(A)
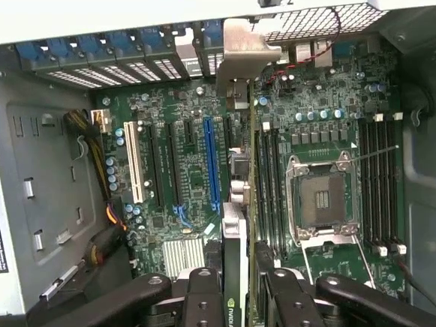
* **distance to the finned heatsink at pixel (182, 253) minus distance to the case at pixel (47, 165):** 9.7 cm.
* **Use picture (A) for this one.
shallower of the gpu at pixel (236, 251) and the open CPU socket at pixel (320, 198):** The gpu.
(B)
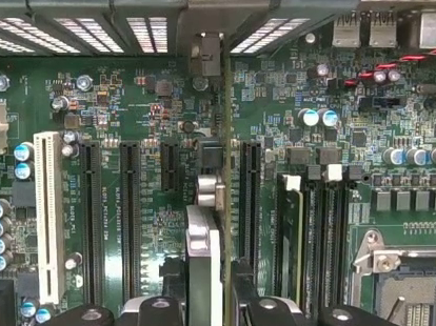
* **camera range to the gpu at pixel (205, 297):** 14.8 cm.
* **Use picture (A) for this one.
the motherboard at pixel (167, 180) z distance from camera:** 32.3 cm.
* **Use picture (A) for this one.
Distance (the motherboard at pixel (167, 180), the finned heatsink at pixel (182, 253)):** 8.2 cm.
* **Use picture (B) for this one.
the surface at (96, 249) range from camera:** 21.4 cm.
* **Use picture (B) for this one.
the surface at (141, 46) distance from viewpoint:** 17.4 cm.
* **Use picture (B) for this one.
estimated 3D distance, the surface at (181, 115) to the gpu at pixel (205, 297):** 9.7 cm.
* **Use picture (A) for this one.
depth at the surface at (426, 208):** 29.2 cm.
